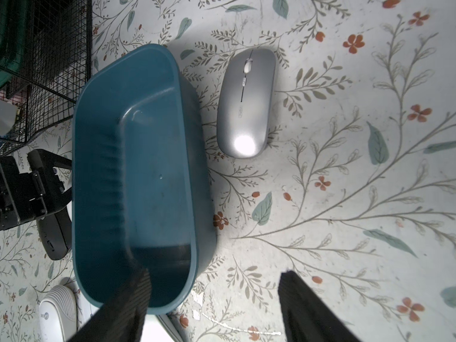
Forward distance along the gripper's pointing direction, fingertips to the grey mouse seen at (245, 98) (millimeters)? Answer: Around 149 millimeters to go.
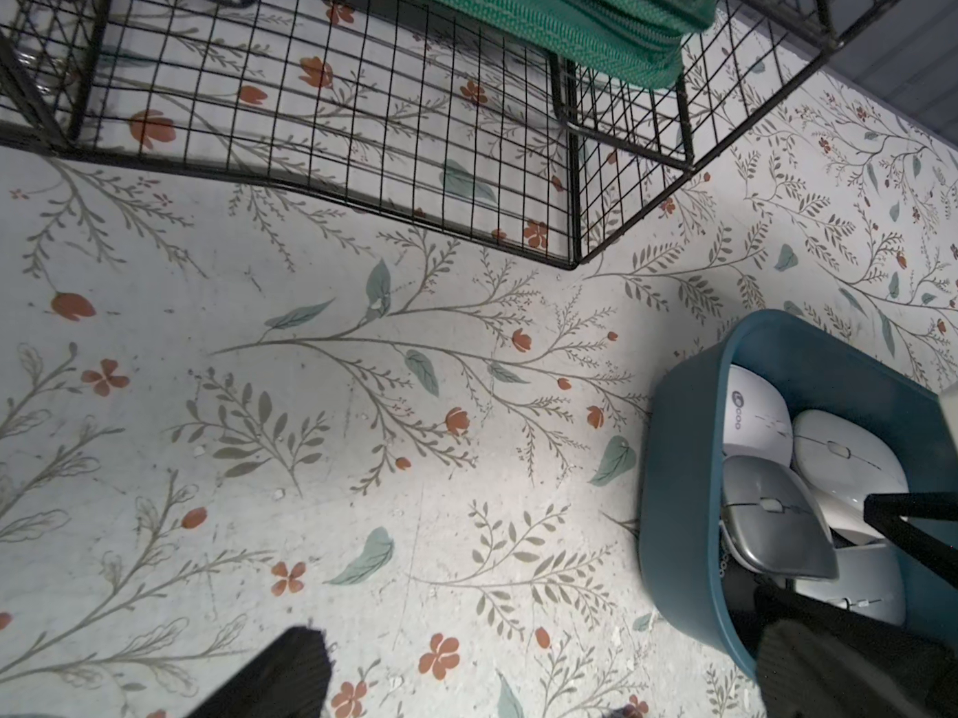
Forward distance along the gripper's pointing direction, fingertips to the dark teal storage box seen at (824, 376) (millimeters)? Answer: Around 196 millimeters to go.
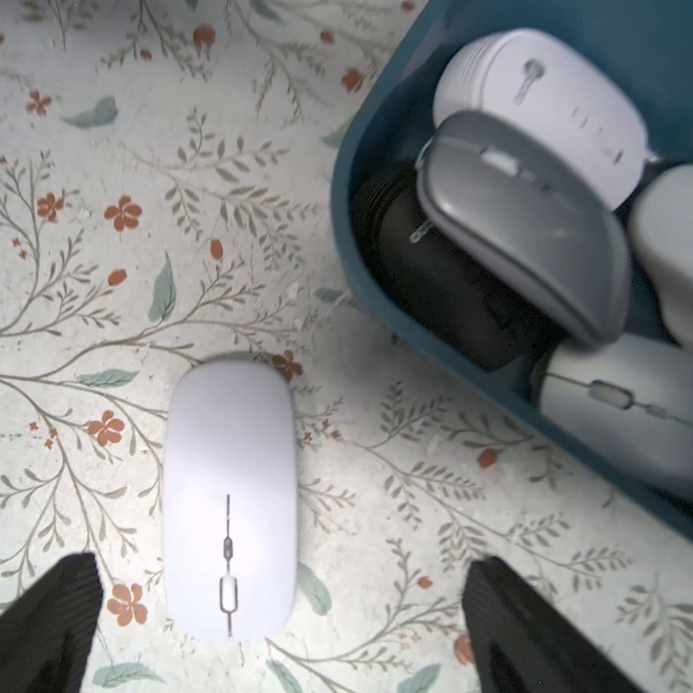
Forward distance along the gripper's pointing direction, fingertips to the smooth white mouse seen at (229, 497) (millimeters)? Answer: Around 72 millimeters to go.
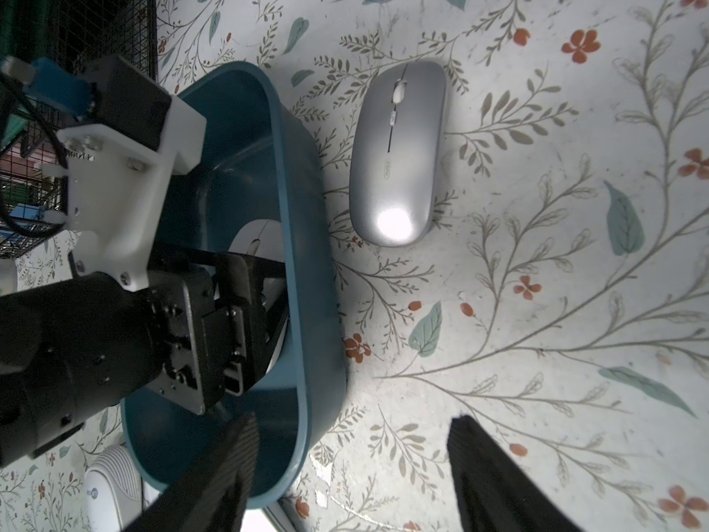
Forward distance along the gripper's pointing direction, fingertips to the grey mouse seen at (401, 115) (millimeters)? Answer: Around 139 millimeters to go.
